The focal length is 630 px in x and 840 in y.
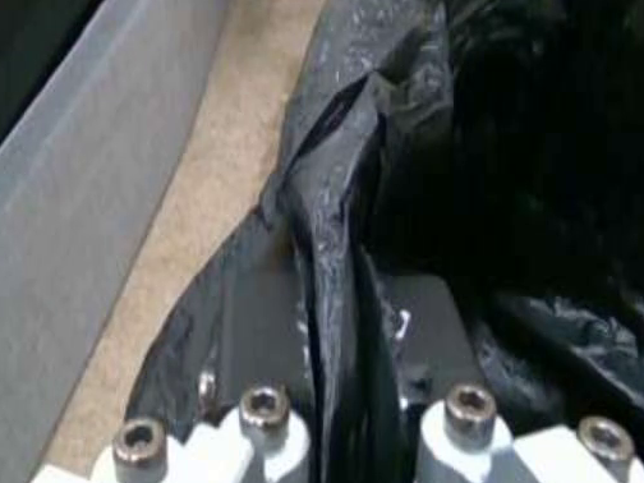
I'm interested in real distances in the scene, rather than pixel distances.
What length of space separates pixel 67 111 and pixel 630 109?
535 mm

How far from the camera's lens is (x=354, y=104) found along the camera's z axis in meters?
0.134

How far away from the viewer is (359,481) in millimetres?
104

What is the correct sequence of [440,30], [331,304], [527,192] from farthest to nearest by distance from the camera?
[527,192] > [440,30] > [331,304]

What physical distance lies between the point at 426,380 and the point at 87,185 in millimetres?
593

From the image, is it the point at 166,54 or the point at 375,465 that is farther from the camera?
the point at 166,54

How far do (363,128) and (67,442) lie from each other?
0.545 metres

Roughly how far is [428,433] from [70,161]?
57.7 centimetres

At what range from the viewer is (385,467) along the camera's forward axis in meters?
0.099

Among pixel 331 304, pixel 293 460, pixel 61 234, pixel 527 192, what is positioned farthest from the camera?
pixel 61 234

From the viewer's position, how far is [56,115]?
0.592m

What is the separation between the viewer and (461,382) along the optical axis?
9.4 cm

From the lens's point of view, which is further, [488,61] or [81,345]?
[81,345]

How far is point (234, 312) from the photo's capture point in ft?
0.355

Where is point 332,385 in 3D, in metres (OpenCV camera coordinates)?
(0.002, 0.018, 0.103)

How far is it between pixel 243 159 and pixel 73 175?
0.873ft

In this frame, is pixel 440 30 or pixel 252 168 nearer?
pixel 440 30

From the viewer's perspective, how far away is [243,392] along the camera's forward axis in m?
0.093

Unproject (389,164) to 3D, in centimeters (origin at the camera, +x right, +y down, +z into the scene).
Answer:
(1.4, -1.2, 13.5)

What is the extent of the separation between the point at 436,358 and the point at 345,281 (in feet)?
0.063

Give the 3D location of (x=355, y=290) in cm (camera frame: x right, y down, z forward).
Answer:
(0.6, 0.7, 11.3)

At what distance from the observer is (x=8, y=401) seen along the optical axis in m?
0.518

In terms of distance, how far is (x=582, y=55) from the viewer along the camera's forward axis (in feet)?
0.612
